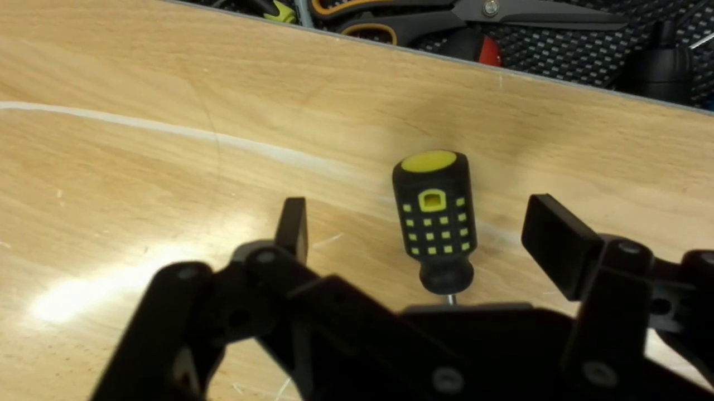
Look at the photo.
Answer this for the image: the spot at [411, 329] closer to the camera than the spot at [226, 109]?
Yes.
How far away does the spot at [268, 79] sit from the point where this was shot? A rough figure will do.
Roughly 0.18 m.
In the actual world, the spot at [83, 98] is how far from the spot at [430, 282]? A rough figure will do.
Roughly 0.20 m.
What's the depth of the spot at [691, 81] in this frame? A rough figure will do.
Roughly 0.24 m.
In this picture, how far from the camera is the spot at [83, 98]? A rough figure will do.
Roughly 0.21 m.
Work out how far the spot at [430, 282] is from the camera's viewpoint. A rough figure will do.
Roughly 0.18 m.
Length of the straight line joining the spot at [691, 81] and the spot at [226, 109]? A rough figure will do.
Roughly 0.26 m.
